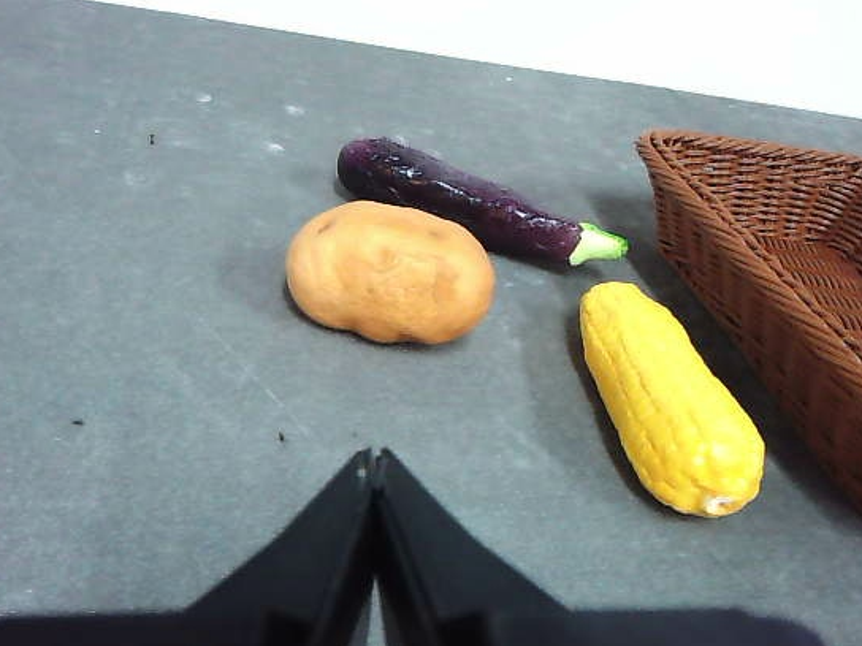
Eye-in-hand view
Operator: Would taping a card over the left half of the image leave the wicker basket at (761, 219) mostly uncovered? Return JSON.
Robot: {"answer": "yes"}
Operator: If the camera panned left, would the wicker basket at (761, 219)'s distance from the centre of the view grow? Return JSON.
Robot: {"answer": "yes"}
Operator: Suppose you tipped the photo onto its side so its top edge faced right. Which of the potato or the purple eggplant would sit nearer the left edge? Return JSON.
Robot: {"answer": "the potato"}
